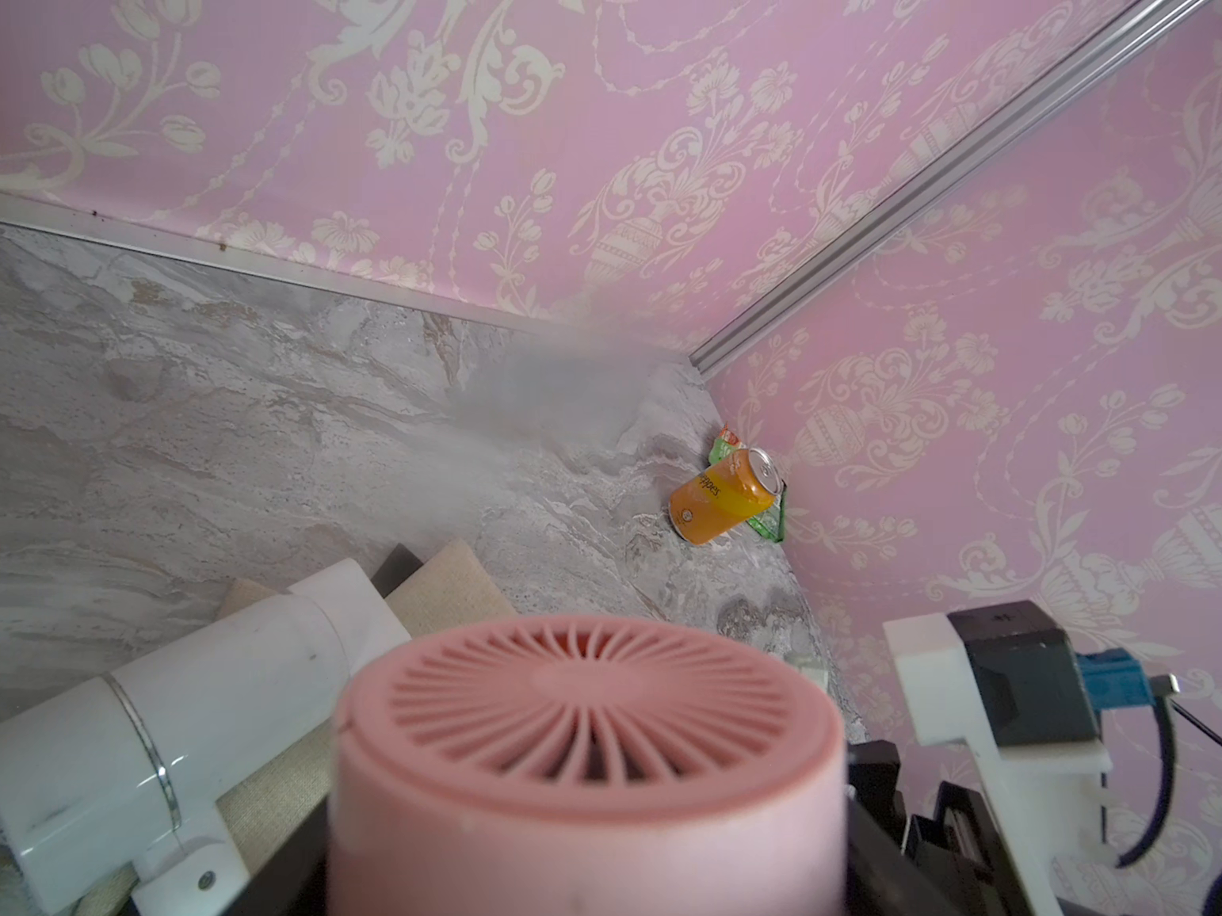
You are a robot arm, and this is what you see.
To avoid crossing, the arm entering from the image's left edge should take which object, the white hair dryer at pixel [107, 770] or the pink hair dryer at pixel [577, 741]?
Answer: the white hair dryer
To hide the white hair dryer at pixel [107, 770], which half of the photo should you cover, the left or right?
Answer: left
